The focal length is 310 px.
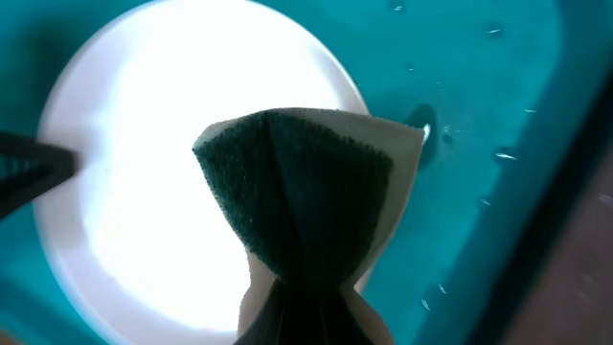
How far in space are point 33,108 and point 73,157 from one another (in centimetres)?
5.4

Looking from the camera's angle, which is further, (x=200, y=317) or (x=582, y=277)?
(x=200, y=317)

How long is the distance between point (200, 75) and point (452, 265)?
0.517ft

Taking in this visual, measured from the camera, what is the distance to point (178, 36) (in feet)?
0.530

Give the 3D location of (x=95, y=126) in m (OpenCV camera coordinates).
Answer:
(-0.117, -0.025, 0.173)

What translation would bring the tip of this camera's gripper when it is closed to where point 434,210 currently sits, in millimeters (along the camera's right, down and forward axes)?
(61, -17, 49)

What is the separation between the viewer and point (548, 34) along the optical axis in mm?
131

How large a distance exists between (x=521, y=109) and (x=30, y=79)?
0.896 ft

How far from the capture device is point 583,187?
0.431ft

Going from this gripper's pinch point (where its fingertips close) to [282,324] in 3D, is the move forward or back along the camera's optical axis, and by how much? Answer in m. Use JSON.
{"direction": "back", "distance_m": 0.033}

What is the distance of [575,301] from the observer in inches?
5.29

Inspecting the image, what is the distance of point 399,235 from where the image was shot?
5.83 inches

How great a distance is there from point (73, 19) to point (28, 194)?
106 mm

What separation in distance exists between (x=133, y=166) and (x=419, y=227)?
0.516 feet

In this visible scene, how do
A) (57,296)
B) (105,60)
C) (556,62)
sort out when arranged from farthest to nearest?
1. (57,296)
2. (105,60)
3. (556,62)

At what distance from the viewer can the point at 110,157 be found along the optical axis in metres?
0.177

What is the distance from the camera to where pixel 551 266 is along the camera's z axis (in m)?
0.135

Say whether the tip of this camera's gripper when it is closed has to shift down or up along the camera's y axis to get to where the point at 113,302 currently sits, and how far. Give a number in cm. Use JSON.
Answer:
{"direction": "down", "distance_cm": 4.3}

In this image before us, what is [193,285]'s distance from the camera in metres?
0.174

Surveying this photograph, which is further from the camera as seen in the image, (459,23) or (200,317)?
(200,317)

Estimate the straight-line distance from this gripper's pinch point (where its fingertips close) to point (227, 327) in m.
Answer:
0.101

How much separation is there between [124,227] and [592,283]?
0.236 metres

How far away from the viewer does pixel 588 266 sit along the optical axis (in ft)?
0.436

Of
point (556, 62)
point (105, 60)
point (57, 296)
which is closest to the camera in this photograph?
point (556, 62)

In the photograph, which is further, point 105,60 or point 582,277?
point 105,60

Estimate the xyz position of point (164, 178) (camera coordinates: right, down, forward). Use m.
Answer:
(-0.078, 0.004, 0.174)

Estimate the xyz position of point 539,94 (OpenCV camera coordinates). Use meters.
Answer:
(0.102, -0.033, 0.132)
